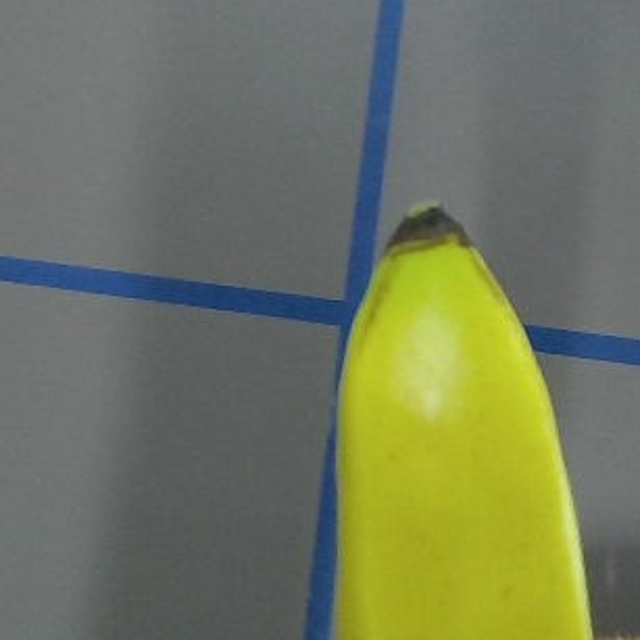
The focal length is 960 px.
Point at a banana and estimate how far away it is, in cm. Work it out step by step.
Pixel: (459, 559)
Opposite edges: (338, 447), (559, 447)
Size in pixels = 559 - 338 = 221 px
Real size ~ 3.3 cm
Depth = focal length * real size / size in pixels = 960 * 3.3 / 221 = 14.3 cm
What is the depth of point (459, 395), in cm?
14.2
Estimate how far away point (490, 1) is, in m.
0.391
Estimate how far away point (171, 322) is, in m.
0.391
